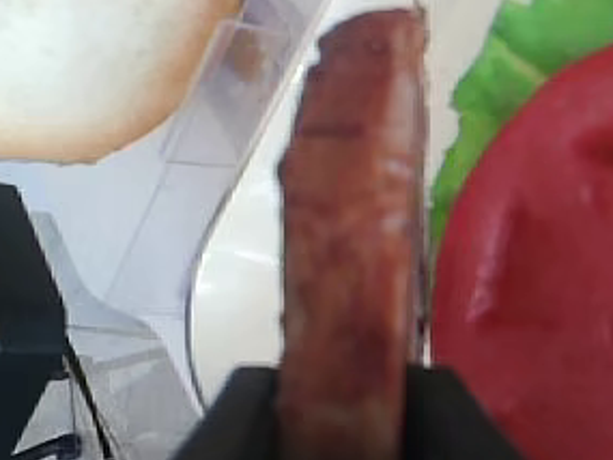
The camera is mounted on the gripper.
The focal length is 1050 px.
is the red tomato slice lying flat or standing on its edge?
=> lying flat
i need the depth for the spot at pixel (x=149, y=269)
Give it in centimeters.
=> 32.0 cm
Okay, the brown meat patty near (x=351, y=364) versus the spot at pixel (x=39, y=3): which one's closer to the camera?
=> the brown meat patty near (x=351, y=364)
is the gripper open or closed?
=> closed around something
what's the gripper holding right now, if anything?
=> it's holding a reddish-brown meat patty, seen edge-on.
